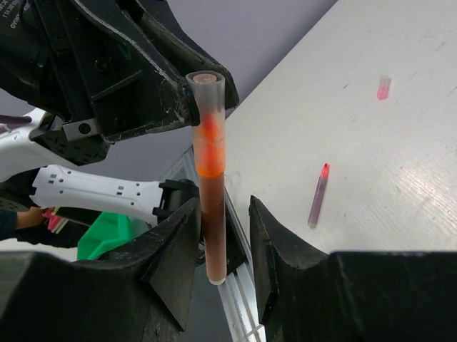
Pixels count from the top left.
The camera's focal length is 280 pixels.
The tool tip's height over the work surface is 29 centimetres.
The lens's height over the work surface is 38 centimetres.
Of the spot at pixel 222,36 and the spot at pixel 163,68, the spot at pixel 222,36 is lower.
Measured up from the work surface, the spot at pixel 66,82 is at 37 centimetres.
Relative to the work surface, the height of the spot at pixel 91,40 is 37 centimetres.
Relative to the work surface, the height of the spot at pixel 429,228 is 0 centimetres.
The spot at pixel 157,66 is 35 centimetres above the work surface.
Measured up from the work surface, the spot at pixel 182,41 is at 35 centimetres.
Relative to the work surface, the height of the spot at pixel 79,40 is 37 centimetres.
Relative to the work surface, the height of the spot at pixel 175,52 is 35 centimetres.
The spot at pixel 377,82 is 0 centimetres above the work surface.
